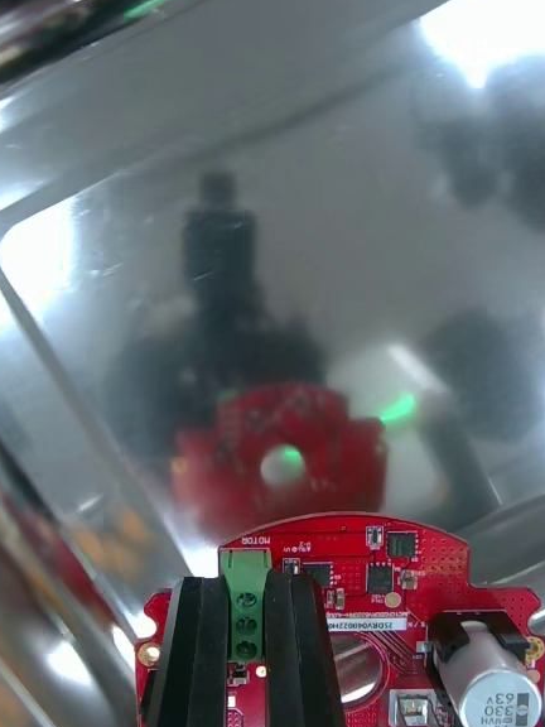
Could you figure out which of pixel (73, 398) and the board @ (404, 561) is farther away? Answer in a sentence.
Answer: Of the two, pixel (73, 398) and the board @ (404, 561), the farther is pixel (73, 398).
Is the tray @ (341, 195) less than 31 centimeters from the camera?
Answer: Yes.
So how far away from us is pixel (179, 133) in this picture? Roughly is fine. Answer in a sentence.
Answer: Looking through the camera, pixel (179, 133) is about 12 centimeters away.
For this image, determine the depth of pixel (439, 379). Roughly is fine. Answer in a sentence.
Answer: Looking through the camera, pixel (439, 379) is about 15 centimeters away.
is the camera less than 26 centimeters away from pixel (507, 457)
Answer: Yes.
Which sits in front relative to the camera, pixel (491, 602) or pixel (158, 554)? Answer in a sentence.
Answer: Between pixel (491, 602) and pixel (158, 554), the one that comes first in depth is pixel (491, 602).
